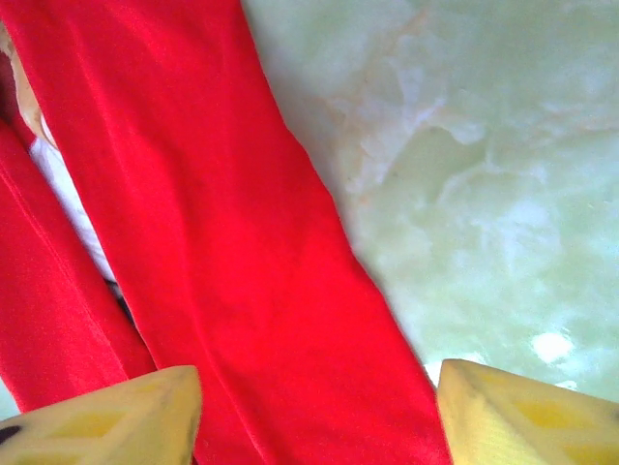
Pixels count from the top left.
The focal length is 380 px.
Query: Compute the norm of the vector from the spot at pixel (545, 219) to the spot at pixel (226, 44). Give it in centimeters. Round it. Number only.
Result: 16
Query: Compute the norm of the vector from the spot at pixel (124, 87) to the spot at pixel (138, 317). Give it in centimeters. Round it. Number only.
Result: 12
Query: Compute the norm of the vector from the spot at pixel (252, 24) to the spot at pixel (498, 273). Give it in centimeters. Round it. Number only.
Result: 16
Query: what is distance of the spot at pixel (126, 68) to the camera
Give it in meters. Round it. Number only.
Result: 0.19
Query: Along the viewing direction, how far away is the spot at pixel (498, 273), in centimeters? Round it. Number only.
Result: 16
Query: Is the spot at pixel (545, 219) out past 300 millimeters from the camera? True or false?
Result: False
